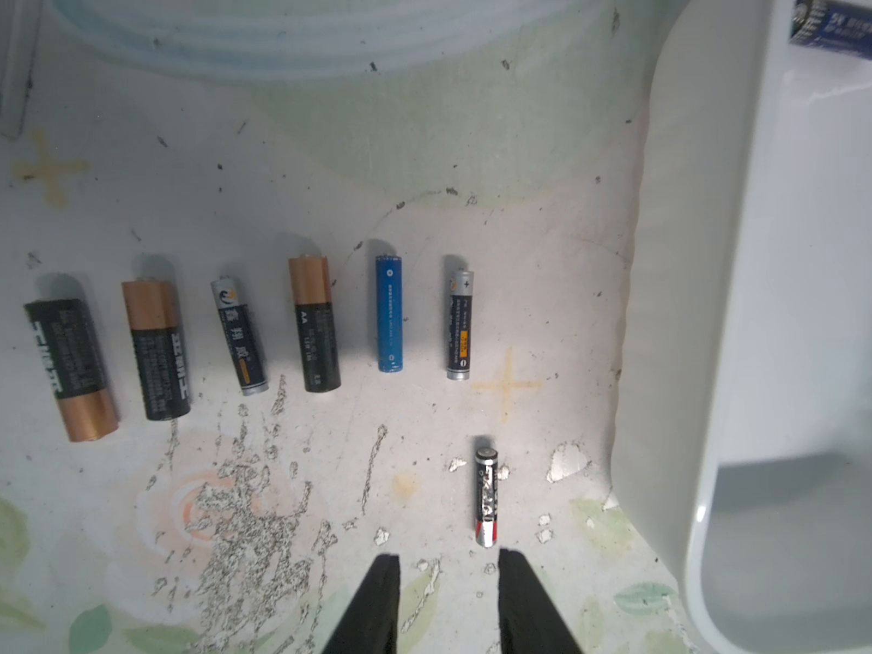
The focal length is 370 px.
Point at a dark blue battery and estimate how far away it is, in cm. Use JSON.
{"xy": [389, 264], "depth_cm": 14.0}
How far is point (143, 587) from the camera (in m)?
0.162
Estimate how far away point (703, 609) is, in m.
0.117
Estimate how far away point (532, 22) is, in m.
0.139
